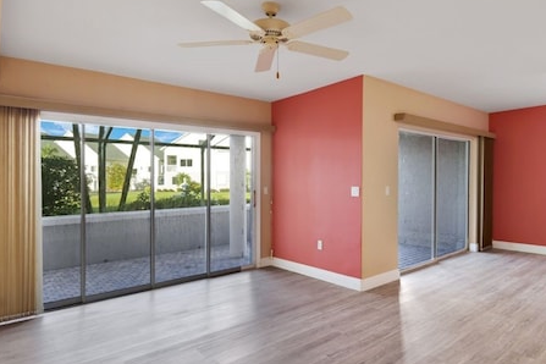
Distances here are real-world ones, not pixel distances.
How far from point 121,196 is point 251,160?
1.83 meters

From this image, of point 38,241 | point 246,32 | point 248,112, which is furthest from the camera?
point 248,112

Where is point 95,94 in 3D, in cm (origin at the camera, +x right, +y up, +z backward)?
(-192, 95, -417)

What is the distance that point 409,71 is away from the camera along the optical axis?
13.2 ft

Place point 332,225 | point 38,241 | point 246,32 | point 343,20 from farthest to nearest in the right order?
point 332,225
point 38,241
point 246,32
point 343,20

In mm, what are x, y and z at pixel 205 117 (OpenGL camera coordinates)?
(-865, 844, -4887)

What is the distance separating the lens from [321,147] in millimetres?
4697

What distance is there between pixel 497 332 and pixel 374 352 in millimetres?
1182

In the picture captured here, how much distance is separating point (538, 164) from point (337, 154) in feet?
13.2

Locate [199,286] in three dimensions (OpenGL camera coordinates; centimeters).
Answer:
(-90, -132, -457)

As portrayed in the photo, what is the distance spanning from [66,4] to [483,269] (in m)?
5.62

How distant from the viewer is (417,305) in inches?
141

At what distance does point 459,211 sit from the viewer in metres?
6.24

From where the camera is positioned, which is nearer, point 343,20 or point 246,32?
point 343,20

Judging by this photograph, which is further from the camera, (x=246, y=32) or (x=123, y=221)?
(x=123, y=221)

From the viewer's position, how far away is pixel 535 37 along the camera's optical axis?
9.68ft

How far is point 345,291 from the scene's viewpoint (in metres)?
4.15

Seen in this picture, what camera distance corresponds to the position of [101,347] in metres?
2.98

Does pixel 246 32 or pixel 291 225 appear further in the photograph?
pixel 291 225

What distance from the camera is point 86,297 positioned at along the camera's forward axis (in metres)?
4.15

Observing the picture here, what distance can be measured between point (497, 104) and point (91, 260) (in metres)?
6.44

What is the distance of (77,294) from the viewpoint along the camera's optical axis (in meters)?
4.22

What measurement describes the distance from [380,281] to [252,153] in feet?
8.52
